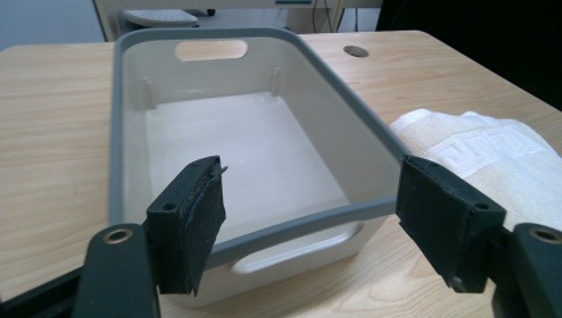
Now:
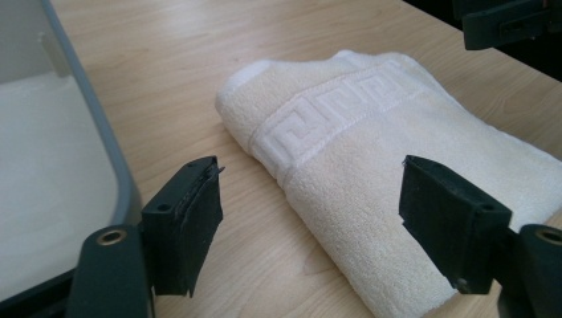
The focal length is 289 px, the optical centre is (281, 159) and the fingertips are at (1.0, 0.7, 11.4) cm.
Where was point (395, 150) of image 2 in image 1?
[530, 182]
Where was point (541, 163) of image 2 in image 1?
out of view
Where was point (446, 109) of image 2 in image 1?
[561, 165]
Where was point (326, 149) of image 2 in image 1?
[479, 172]
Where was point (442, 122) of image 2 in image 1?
[559, 173]
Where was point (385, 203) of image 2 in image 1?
[527, 211]
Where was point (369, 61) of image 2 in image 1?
[495, 122]
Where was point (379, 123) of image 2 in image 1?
[514, 164]
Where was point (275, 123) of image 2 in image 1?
[438, 151]
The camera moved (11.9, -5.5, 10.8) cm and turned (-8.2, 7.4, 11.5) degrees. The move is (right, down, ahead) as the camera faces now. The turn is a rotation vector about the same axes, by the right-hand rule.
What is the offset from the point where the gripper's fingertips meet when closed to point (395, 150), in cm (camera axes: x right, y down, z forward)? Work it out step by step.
In image 1: (530, 182)
Lens distortion: small
With the camera's turn undone = (530, 182) rotated by (8.2, -7.4, -11.5) degrees = (469, 98)
Parallax in x = 469 - 395 = 74 px
Pixels from centre = 469 - 281 = 188 px
Depth = (focal length * move right - pixels from centre * move ahead) / parallax = (289 * 11.9 - 188 * 10.8) / 74 = (3439.1 - 2030.4) / 74 = 1408.7 / 74 = 19.0 cm
Right of the camera = (x - centre x) * depth / focal length = (395 - 281) * 19.0 / 289 = 7.5 cm
Down from the camera = (y - centre y) * depth / focal length = (150 - 159) * 19.0 / 289 = -0.6 cm
Offset = (right, down, depth) - fingertips = (7.5, -0.6, 19.0) - (1.0, 0.7, 11.4) = (6.5, -1.3, 7.6) cm
Between the fingers? no
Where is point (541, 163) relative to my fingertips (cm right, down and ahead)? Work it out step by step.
In image 1: out of view, so can't triangulate
Estimated depth ~ 18.7 cm
Right of the camera ~ 17.0 cm
Down from the camera ~ 0.3 cm
Offset = (right, down, depth) - fingertips = (17.0, 0.3, 18.7) - (1.0, 0.7, 11.4) = (16.0, -0.4, 7.3) cm
Between the fingers? no
